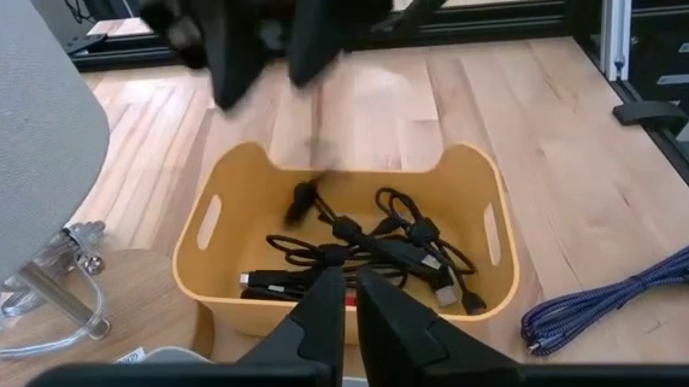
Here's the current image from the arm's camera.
Measured at the fingertips, my distance to the yellow bin seen at (202, 268) is 191mm.
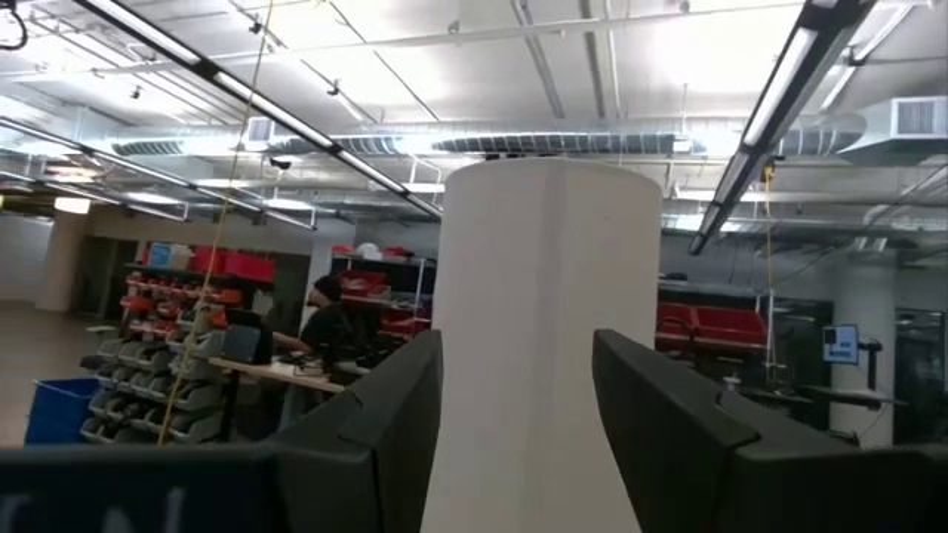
Measured at the fingertips, my distance to the white lamp shade seen at (548, 326) is 175mm.
